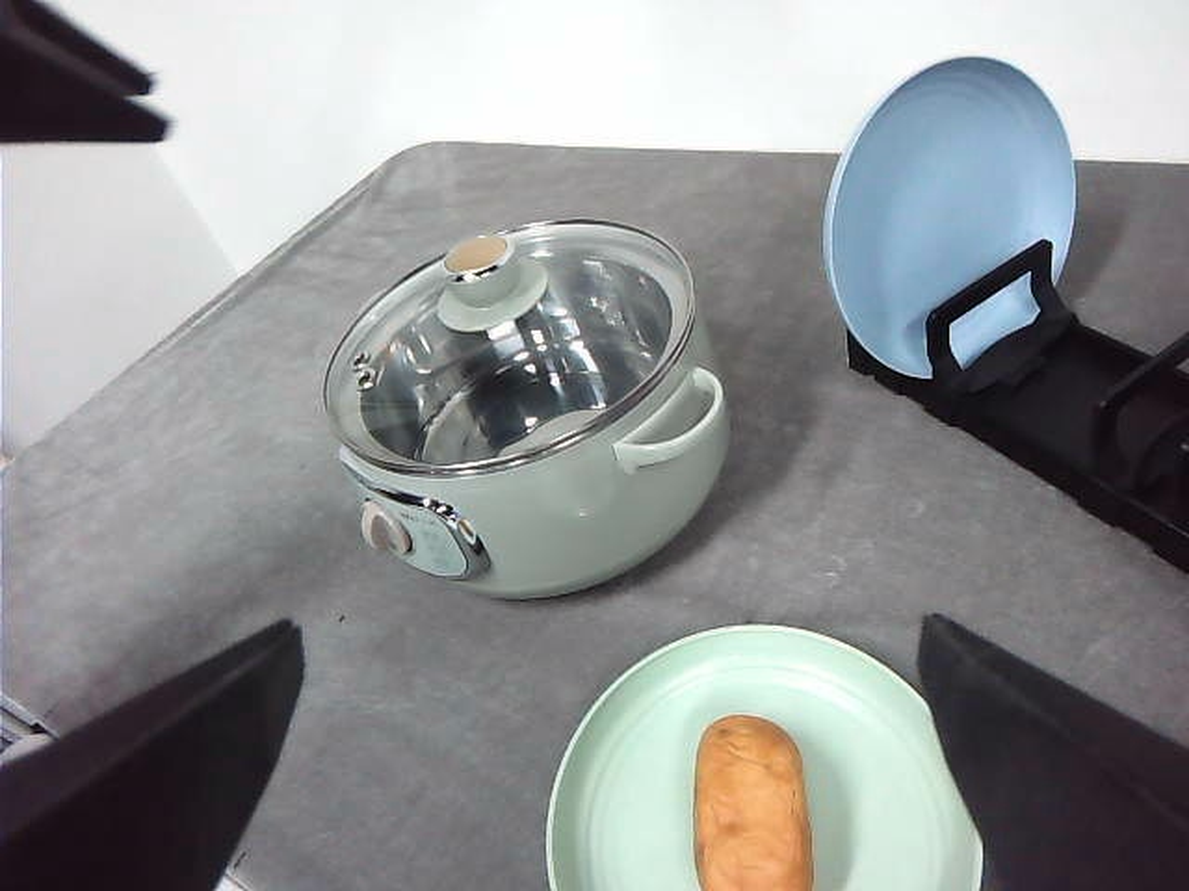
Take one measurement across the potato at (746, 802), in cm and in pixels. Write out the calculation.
Physical size ≈ 5.1 cm
Opposite edges: (693, 802), (807, 802)
Size in pixels = 807 − 693 = 114 px
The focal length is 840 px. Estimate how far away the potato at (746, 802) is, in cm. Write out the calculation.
Distance from the camera = focal length × physical size / size in pixels = 840 × 5.1 / 114 = 37.6 cm
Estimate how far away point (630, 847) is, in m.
0.41
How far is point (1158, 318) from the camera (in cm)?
58.1
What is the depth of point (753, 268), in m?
0.74
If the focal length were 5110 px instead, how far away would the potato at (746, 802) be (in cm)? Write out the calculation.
Distance from the camera = focal length × physical size / size in pixels = 5110 × 5.1 / 114 = 228.6 cm
